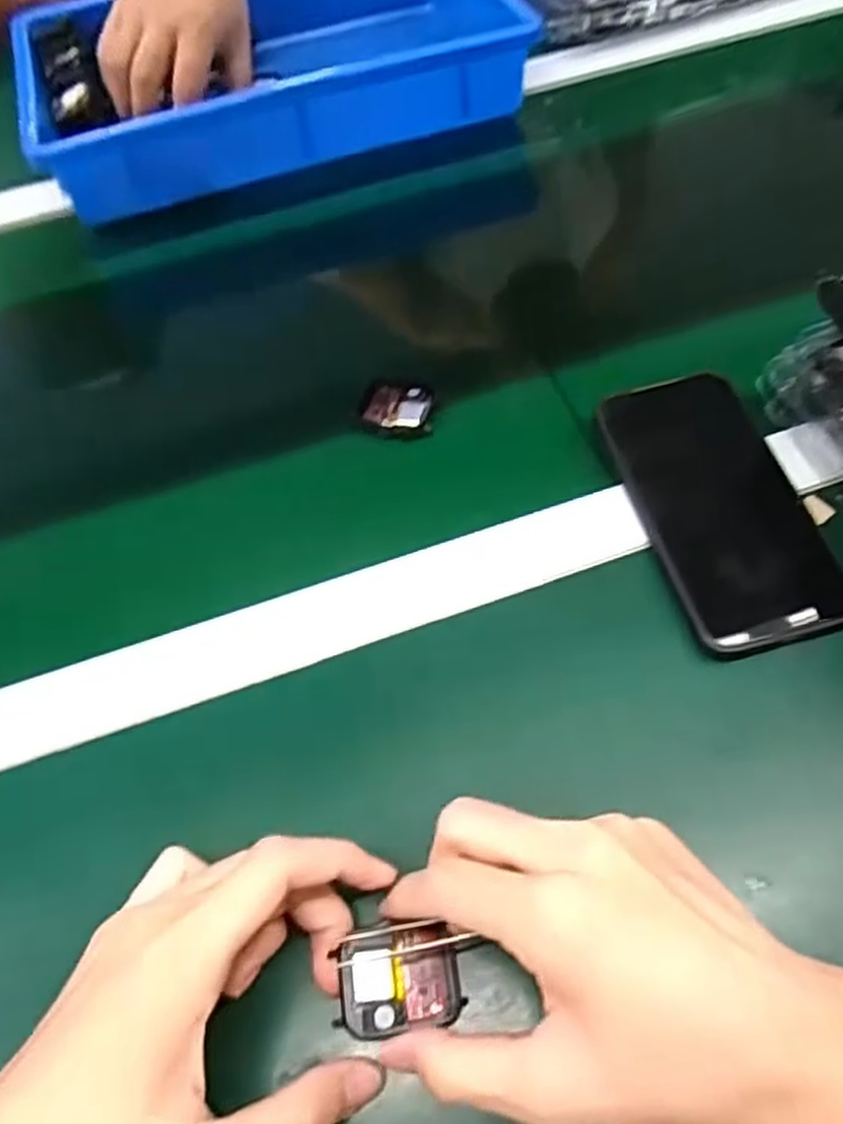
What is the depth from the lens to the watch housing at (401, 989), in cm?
29.3
